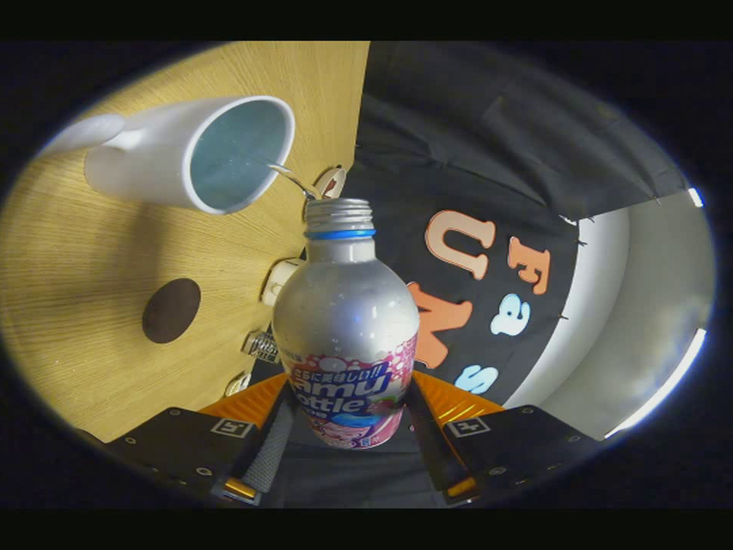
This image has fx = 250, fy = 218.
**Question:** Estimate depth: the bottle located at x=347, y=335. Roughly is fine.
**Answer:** 9 cm

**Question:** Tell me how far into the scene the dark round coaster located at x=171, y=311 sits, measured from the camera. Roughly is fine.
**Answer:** 24 cm

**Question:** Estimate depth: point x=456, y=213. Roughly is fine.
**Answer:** 84 cm

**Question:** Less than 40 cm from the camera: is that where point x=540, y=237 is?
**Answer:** no

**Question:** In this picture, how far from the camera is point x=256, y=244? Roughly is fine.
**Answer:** 42 cm

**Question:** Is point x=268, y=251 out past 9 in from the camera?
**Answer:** yes

